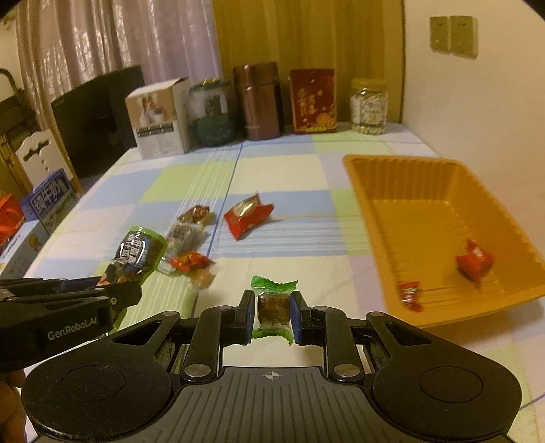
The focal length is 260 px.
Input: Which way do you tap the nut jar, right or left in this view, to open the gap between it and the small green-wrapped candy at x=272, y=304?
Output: right
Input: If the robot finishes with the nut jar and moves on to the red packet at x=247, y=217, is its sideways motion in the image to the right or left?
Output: left
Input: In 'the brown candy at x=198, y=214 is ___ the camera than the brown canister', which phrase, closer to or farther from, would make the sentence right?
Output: closer to
